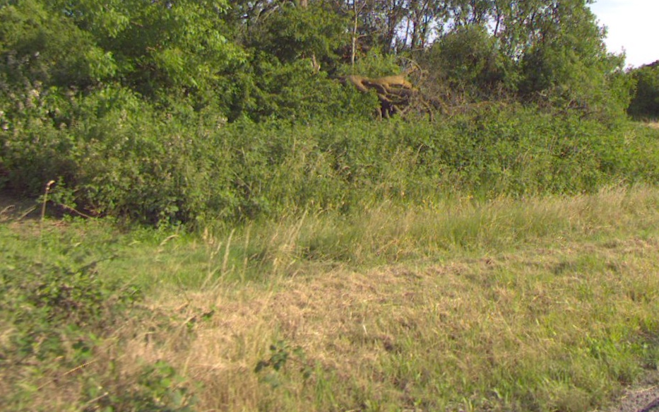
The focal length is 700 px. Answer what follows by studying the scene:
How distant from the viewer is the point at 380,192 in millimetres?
11828

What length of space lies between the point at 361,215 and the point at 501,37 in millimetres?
25718

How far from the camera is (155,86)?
49.6 feet

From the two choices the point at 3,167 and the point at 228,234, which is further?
the point at 3,167

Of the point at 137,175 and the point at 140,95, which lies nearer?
the point at 137,175

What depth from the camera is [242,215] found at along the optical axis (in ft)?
33.1

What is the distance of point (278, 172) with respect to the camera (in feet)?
34.8

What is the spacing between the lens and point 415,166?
1341cm

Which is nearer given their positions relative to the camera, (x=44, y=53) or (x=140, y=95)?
(x=140, y=95)

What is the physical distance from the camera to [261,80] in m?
18.4

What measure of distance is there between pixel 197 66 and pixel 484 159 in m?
6.64

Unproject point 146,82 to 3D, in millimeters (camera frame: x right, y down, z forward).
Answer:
(-4081, -2639, 15257)

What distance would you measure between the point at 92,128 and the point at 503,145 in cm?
829

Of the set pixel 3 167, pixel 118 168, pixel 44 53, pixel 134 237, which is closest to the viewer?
pixel 134 237

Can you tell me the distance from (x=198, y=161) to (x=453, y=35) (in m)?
24.1

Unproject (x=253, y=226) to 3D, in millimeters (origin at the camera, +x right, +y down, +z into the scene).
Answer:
(-1106, 278, 10220)

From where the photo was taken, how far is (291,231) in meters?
8.70

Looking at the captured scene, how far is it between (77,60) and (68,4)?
1.22 meters

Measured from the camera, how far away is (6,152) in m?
12.8

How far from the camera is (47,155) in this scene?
38.7 feet

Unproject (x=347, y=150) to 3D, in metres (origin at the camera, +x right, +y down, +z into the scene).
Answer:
(0.33, -0.97, 12.79)

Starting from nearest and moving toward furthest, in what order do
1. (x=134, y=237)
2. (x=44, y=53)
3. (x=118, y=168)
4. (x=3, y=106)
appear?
(x=134, y=237) → (x=118, y=168) → (x=3, y=106) → (x=44, y=53)

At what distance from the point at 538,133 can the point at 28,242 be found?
12096 mm
